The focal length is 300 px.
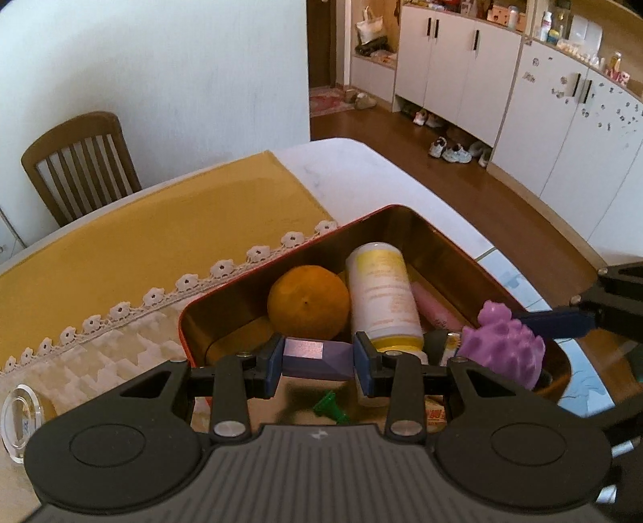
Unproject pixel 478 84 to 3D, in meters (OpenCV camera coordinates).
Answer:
(0.987, -1.132, 1.399)

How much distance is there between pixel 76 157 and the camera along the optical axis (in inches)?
26.75

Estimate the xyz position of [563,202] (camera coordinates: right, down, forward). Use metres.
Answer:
(1.391, -0.373, 1.258)

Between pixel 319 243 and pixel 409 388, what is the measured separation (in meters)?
0.134

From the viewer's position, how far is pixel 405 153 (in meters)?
1.807

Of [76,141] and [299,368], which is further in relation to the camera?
[76,141]

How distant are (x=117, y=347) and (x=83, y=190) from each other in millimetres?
895

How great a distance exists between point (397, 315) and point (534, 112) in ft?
5.781

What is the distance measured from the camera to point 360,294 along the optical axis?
0.188m

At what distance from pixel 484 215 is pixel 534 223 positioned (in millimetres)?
358

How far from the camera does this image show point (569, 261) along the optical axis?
1.216 metres

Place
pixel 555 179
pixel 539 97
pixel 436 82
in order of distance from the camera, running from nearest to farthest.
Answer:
pixel 539 97 < pixel 555 179 < pixel 436 82

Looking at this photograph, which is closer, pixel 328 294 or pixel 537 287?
pixel 328 294

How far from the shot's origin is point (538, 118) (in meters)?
1.170

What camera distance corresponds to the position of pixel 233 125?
0.980m

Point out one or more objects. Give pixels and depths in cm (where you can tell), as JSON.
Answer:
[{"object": "counter", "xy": [362, 161], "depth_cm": 37.5}, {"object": "purple block", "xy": [312, 356], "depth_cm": 13.7}, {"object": "clear round case", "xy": [22, 423]}, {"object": "yellow cloth", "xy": [161, 225], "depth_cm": 29.8}]

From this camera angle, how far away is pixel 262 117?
1014mm

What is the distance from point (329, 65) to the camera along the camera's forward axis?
7.920ft
